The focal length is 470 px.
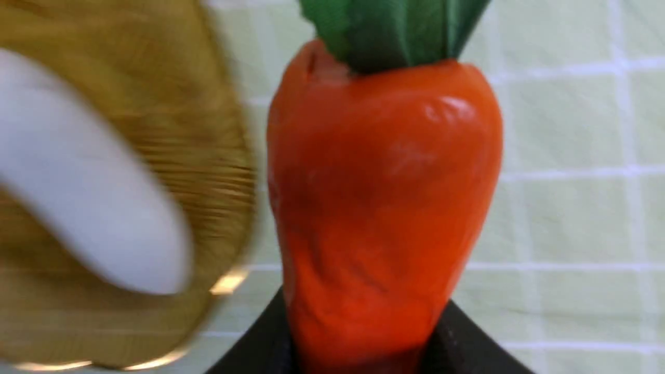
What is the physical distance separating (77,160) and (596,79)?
0.219 m

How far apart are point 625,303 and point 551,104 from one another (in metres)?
0.094

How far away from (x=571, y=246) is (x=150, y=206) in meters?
0.184

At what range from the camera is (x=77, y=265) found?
0.749ft

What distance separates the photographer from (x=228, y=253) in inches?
8.61

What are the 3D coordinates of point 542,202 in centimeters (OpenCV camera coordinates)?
(8.4, 0.3, 19.9)

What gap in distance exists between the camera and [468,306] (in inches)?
8.49

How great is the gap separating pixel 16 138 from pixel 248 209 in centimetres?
10.7

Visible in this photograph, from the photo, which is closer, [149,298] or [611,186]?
[611,186]

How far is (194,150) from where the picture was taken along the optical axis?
20.1 cm

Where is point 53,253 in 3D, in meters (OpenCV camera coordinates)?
(-0.140, 0.028, 0.229)

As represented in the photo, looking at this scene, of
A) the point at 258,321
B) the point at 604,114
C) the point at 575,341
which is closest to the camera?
the point at 258,321

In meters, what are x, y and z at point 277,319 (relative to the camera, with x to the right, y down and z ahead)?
(-0.013, 0.025, 0.093)

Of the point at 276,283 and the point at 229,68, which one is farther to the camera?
the point at 276,283

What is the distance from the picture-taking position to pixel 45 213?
22.0 cm

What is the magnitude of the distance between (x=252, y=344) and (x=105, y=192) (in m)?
0.157

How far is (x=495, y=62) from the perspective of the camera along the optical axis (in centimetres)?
18.4

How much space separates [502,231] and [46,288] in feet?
0.719

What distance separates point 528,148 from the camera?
19.3 centimetres

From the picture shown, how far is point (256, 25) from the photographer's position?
18.9 cm

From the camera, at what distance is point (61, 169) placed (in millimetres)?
212

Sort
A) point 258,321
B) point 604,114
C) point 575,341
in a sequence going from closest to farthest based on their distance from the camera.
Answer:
1. point 258,321
2. point 604,114
3. point 575,341

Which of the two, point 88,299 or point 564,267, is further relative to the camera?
point 88,299
